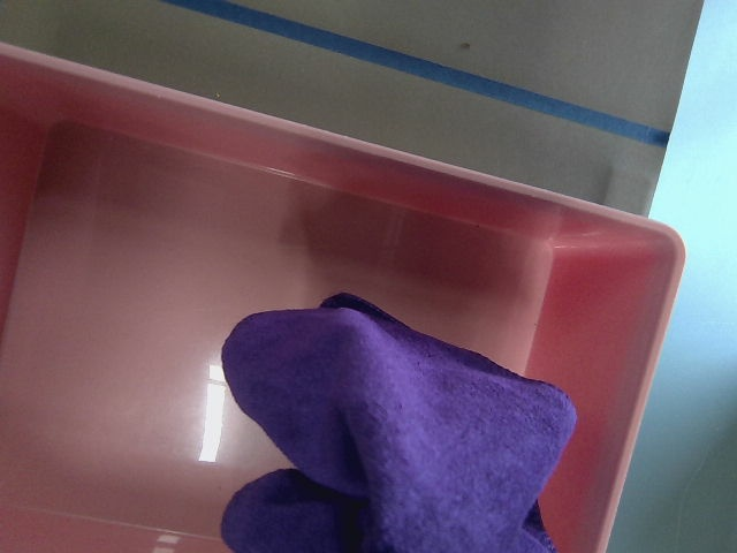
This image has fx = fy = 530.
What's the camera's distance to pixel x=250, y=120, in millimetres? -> 208 millimetres
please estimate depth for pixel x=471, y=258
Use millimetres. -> 322 millimetres
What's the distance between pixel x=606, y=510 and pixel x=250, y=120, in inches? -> 9.0 inches
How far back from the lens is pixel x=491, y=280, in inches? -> 12.8 inches
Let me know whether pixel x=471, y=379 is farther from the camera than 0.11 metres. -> yes
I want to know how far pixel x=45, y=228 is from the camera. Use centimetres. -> 29.3 centimetres
